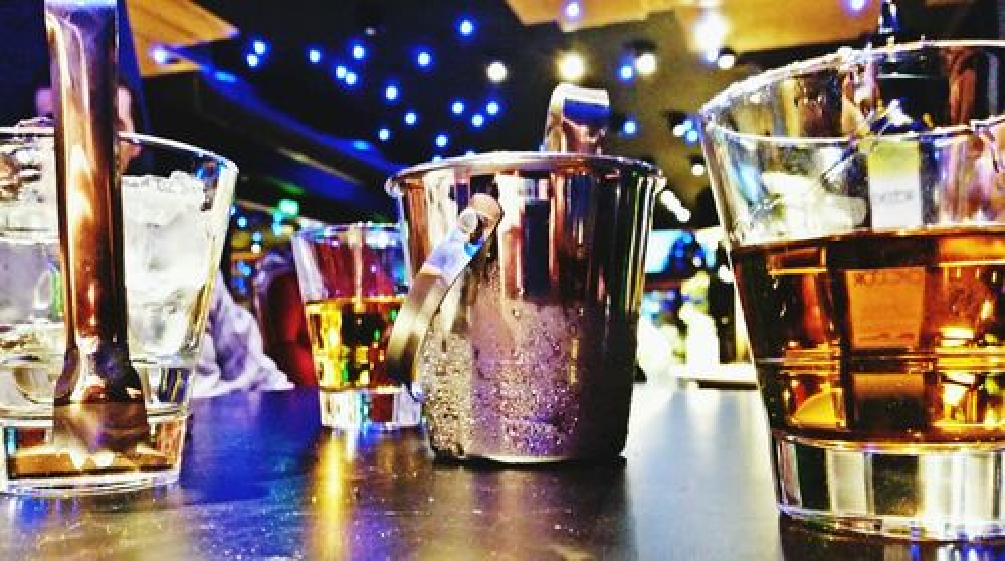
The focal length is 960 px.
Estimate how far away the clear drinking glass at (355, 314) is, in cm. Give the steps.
Endpoints: (344, 224), (372, 430)
Real span ≈ 15.2 cm
Apparent span = √((372 − 344)² + (430 − 224)²) = 208 px
Depth = focal length × real span ÷ apparent span = 960 × 15.2 ÷ 208 = 70.2 cm
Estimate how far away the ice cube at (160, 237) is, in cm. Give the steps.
Endpoints: (165, 176), (165, 300)
Real span ≈ 5.9 cm
Apparent span = 300 − 176 = 124 px
Depth = focal length × real span ÷ apparent span = 960 × 5.9 ÷ 124 = 45.7 cm
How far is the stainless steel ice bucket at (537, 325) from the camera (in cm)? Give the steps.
Endpoints: (516, 150), (516, 464)
Real span ≈ 16.2 cm
Apparent span = 464 − 150 = 314 px
Depth = focal length × real span ÷ apparent span = 960 × 16.2 ÷ 314 = 49.5 cm
